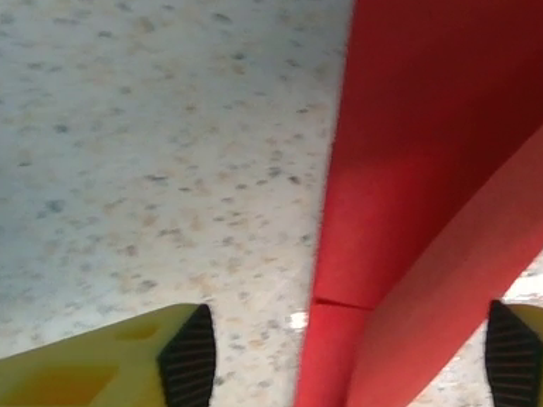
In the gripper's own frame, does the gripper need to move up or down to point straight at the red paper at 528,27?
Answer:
up
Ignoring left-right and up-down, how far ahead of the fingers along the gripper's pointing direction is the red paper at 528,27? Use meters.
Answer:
approx. 0.041 m
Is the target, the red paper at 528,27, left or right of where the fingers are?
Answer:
right
